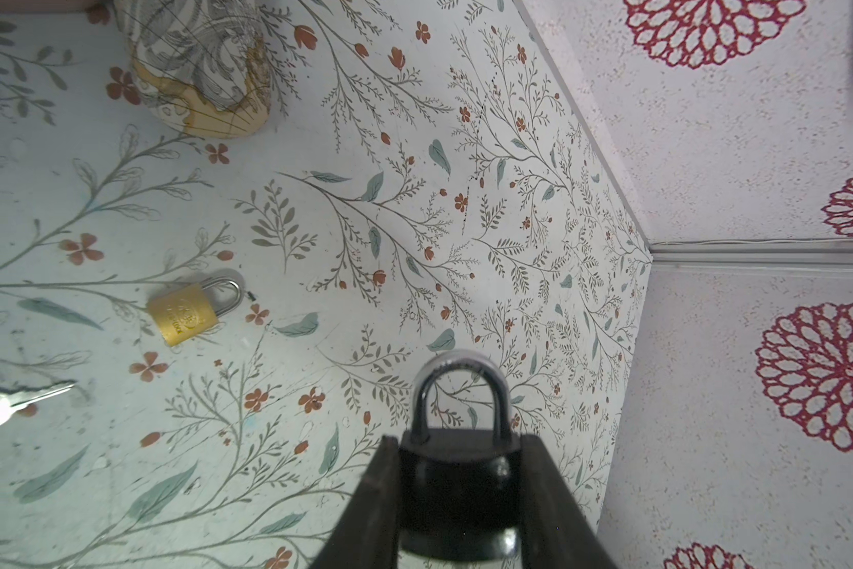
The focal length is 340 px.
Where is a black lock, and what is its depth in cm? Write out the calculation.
Pixel: (459, 467)
Edges: (400, 456), (520, 455)
Span in the image = √((520 - 400)² + (456 - 455)²) = 120 px
Physical span ≈ 3.0 cm
Depth = focal length · physical span / span in the image = 340 · 3.0 / 120 = 8.5 cm
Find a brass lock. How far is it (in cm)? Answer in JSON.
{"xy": [182, 313], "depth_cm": 18.5}
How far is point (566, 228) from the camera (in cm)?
47.1
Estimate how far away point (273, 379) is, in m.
0.23
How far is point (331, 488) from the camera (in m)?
0.25
